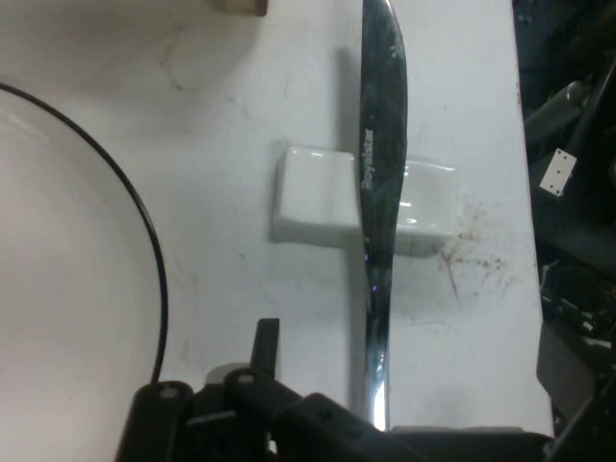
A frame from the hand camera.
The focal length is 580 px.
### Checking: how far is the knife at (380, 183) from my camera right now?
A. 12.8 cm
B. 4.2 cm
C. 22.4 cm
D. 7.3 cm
C

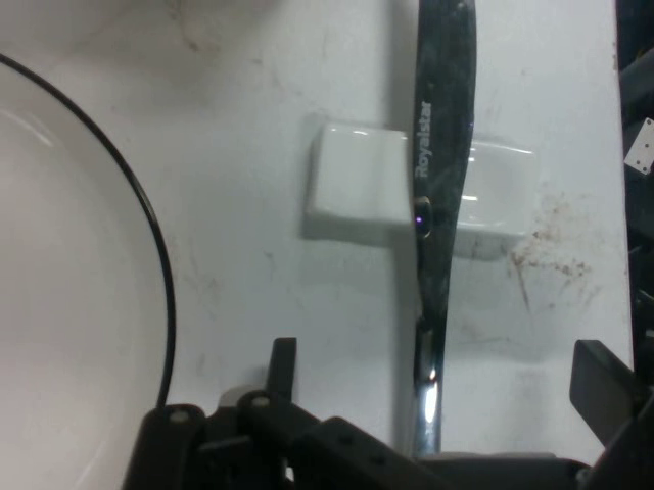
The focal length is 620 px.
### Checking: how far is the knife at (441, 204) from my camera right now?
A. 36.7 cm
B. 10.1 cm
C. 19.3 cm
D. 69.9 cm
C

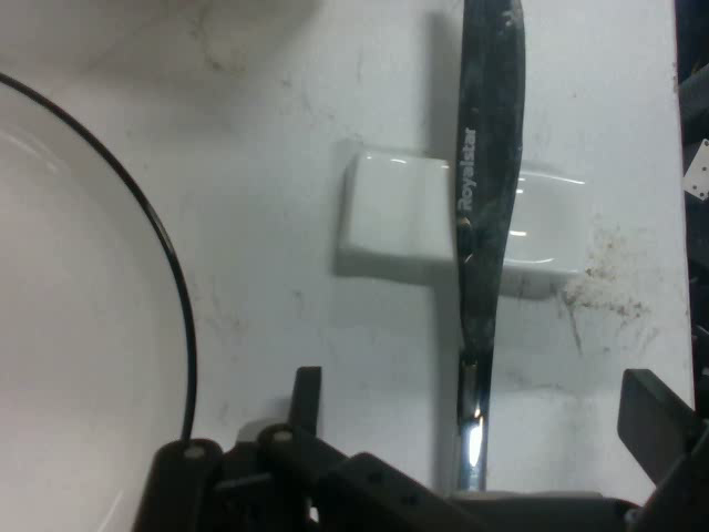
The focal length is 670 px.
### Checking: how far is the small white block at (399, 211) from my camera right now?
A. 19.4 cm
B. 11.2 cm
A

